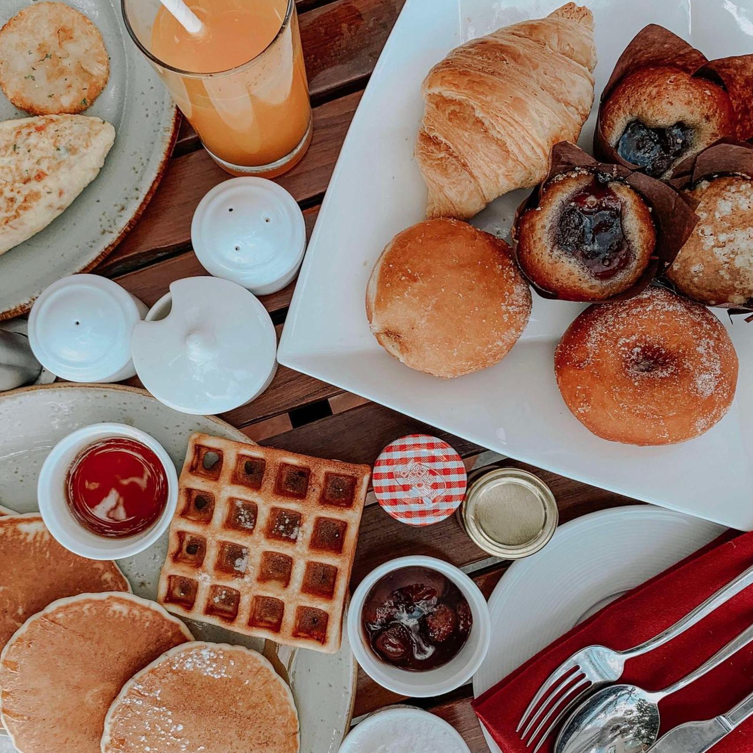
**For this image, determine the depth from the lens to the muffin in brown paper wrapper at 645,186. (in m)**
0.342 m

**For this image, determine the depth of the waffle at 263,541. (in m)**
0.414 m

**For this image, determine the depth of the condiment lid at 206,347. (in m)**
0.376 m

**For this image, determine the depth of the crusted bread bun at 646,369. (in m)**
0.360 m

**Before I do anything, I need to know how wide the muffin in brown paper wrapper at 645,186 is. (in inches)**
2.5 in

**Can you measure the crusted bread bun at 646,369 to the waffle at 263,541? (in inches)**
7.5 in

